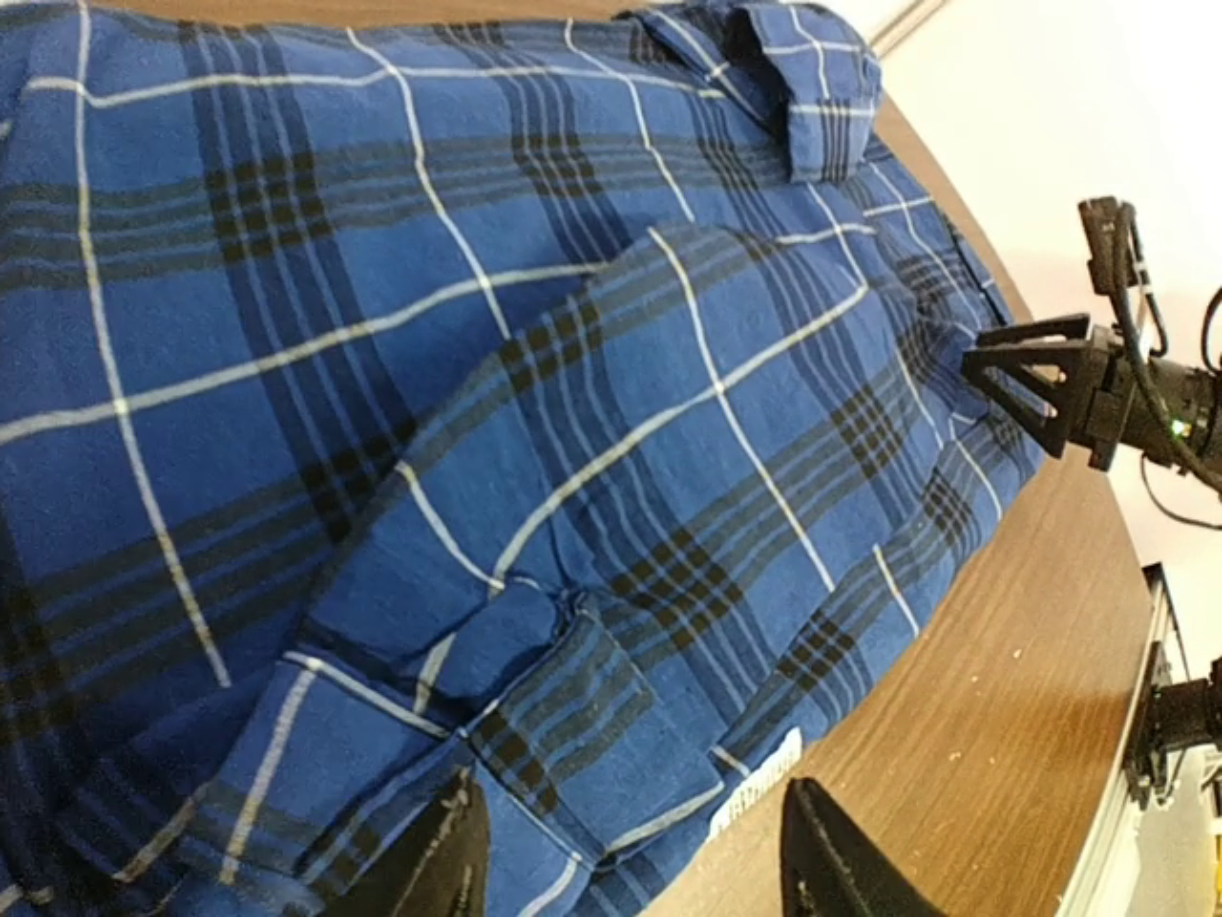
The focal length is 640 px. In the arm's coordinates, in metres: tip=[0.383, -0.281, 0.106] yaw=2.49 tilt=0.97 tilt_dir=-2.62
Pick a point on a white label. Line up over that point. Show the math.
White label: at (787, 755)
Spot straight below the gripper: (496, 788)
Error right in the image ≈ 0.109 m
Error up in the image ≈ 0.009 m
Image right, in the arm's axes = (cos(yaw), sin(yaw)) = (cos(2.49), sin(2.49)) = (-0.795, 0.606)
Image up, in the arm's axes = (-sin(yaw), cos(yaw)) = (-0.606, -0.795)
Move = error right × image right + error up × image up = 0.109 × (-0.795, 0.606) + 0.009 × (-0.606, -0.795) = (-0.092, 0.059) m
Target = tip + move = (0.383, -0.281) + (-0.092, 0.059) = (0.291, -0.222) m
Length of the move = √((-0.092)² + 0.059²) = 0.109 m
Lined up before the move (within 0.02 m)? 0.109 ≥ 0.02, so no
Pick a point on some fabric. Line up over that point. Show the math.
Fabric: at (489, 411)
Spot straight below the gripper: (496, 788)
Error right in the image ≈ -0.013 m
Error up in the image ≈ 0.099 m
Image right, in the arm's axes = (cos(yaw), sin(yaw)) = (cos(2.49), sin(2.49)) = (-0.795, 0.606)
Image up, in the arm's axes = (-sin(yaw), cos(yaw)) = (-0.606, -0.795)
Move = error right × image right + error up × image up = -0.013 × (-0.795, 0.606) + 0.099 × (-0.606, -0.795) = (-0.050, -0.087) m
Target = tip + move = (0.383, -0.281) + (-0.050, -0.087) = (0.333, -0.368) m
Length of the move = √((-0.050)² + (-0.087)²) = 0.100 m
Lined up before the move (within 0.02 m)? 0.100 ≥ 0.02, so no
